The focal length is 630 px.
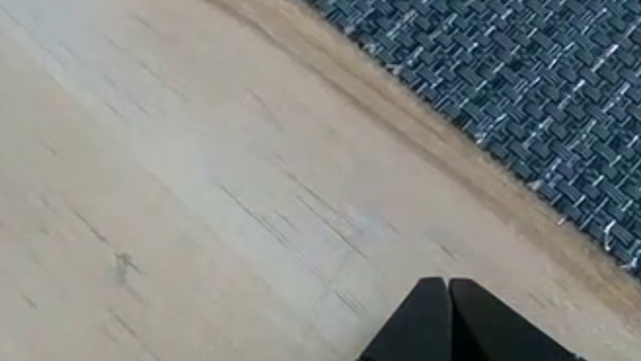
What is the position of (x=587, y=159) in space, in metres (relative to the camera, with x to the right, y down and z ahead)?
(0.050, -0.004, 0.115)

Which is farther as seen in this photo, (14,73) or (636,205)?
(14,73)

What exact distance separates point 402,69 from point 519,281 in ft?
0.15

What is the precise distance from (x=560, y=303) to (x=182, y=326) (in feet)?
0.22

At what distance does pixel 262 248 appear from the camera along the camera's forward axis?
0.392ft

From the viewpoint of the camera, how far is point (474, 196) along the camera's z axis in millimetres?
116

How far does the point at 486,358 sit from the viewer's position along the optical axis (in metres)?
0.07

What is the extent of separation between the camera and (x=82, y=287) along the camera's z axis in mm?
123

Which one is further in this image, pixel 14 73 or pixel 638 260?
pixel 14 73

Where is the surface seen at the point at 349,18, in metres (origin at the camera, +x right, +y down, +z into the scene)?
(0.006, -0.033, 0.132)

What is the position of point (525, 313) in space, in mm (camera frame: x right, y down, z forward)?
(36, 23, 108)

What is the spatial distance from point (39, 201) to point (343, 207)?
0.195 ft

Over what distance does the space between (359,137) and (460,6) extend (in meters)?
0.04

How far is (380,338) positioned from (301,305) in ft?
0.12

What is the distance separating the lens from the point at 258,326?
0.12 metres

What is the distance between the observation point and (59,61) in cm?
14.0

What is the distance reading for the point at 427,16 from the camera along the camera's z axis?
0.13 metres

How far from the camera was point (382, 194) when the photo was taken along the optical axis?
0.12 metres

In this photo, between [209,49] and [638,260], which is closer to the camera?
[638,260]

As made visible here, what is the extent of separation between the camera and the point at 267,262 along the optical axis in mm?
119

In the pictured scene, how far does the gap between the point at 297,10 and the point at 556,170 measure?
0.06 metres
